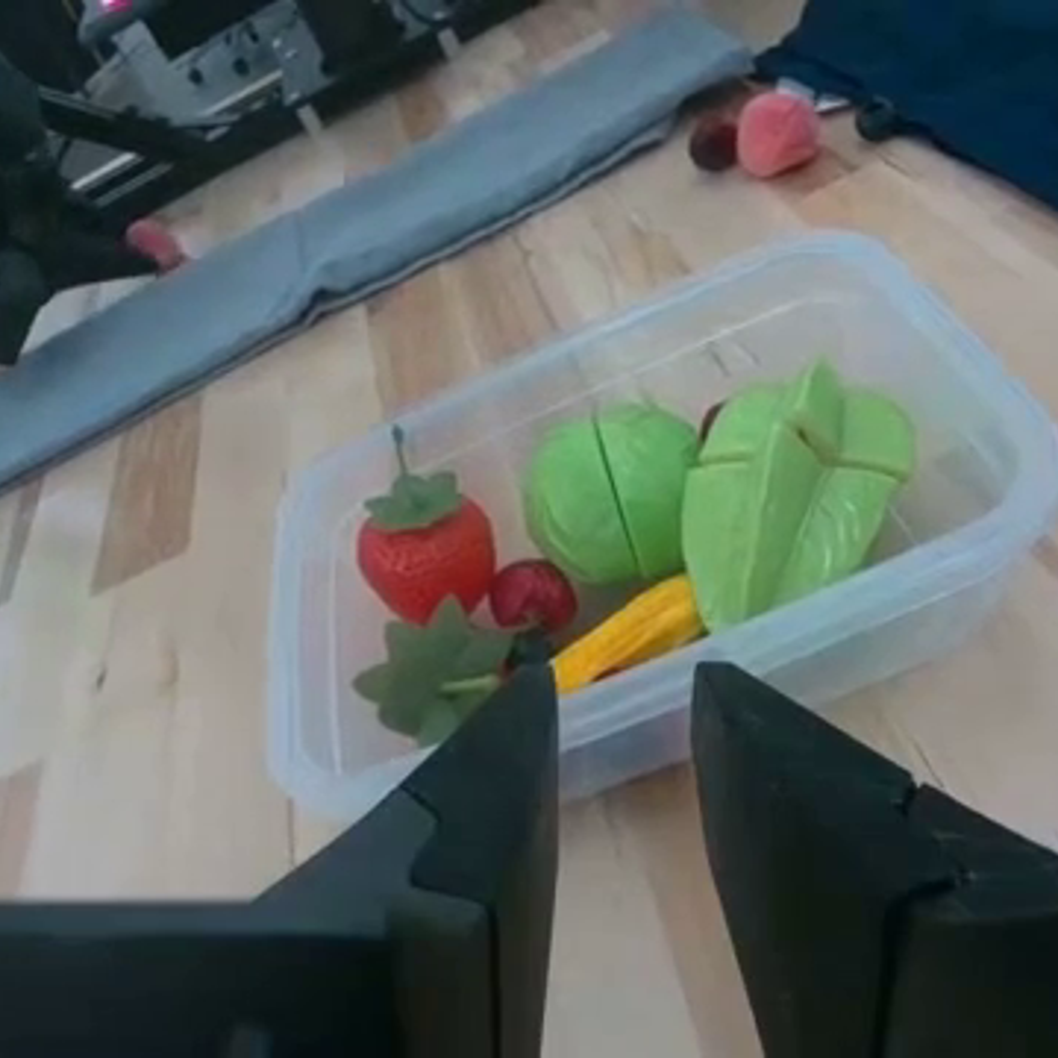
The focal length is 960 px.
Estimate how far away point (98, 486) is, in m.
0.434
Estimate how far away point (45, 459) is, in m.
0.462
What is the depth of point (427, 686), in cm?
22.8
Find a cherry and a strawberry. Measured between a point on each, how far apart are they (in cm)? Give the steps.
Cherry: pixel (533, 598), depth ≈ 23.5 cm
Strawberry: pixel (424, 551), depth ≈ 23.5 cm
Difference across the image ≈ 2.9 cm
Depth difference = 23.5 - 23.5 = 0.0 cm
Total distance = √(difference across the image² + depth difference²) = √(2.9² + 0.0²) = 2.9 cm
